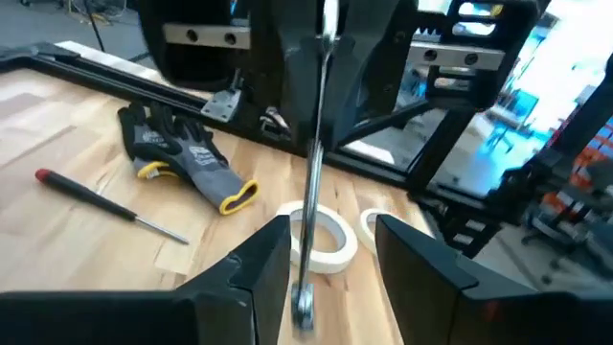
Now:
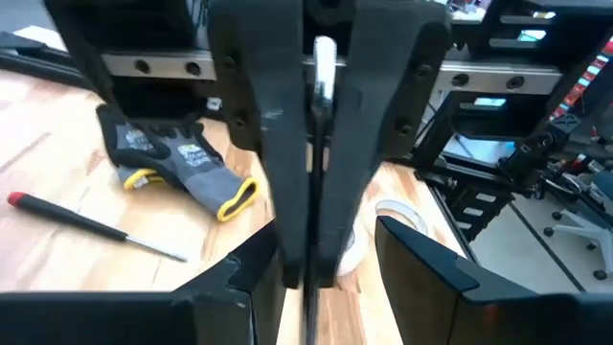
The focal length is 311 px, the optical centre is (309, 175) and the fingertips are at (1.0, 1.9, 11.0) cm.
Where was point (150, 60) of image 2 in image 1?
[199, 30]
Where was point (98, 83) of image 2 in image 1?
[153, 50]
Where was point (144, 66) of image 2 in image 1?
[193, 35]
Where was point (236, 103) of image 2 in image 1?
[263, 63]
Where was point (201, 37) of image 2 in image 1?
[235, 22]
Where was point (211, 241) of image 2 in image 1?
[212, 230]
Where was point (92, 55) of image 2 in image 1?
[155, 24]
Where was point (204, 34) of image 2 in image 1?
[238, 20]
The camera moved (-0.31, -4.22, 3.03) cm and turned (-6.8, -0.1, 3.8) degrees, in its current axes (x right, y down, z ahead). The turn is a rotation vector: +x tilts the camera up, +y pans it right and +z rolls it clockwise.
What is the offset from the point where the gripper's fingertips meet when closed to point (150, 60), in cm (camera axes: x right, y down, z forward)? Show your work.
Match in image 1: (199, 30)
Lens distortion: small
Without the rotation = (199, 30) rotated by (6.8, 0.1, -3.8) degrees = (181, -9)
Shift in y = -9 - 60 = -69 px
Pixels from centre = -9 - 175 = -184 px
Depth = (focal length * move down - pixels from centre * move ahead) / shift = (311 * (-4.22) - (-184) * 3.03) / (-69) = (-1312.42 - (-557.52)) / (-69) = -754.9 / (-69) = 10.9 cm
Right of the camera = (x - centre x) * depth / focal length = (150 - 309) * 10.9 / 311 = -5.6 cm
Down from the camera = (y - centre y) * depth / focal length = (60 - 175) * 10.9 / 311 = -4.0 cm
From the fingertips = (right, down, depth) - fingertips = (-5.6, -4.0, 10.9) - (1.0, 1.9, 11.0) = (-6.6, -5.9, -0.1) cm
Between the fingers? no
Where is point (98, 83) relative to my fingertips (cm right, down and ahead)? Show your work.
Match in image 1: (153, 50)
Lens distortion: small
Without the rotation = (153, 50) rotated by (6.8, 0.1, -3.8) degrees = (135, 16)
Shift in y = 16 - 83 = -67 px
Pixels from centre = 16 - 175 = -159 px
Depth = (focal length * move down - pixels from centre * move ahead) / shift = (311 * (-4.22) - (-159) * 3.03) / (-67) = (-1312.42 - (-481.77)) / (-67) = -830.65 / (-67) = 12.4 cm
Right of the camera = (x - centre x) * depth / focal length = (98 - 309) * 12.4 / 311 = -8.4 cm
Down from the camera = (y - centre y) * depth / focal length = (83 - 175) * 12.4 / 311 = -3.7 cm
From the fingertips = (right, down, depth) - fingertips = (-8.4, -3.7, 12.4) - (1.0, 1.9, 11.0) = (-9.4, -5.6, 1.4) cm
Between the fingers? no
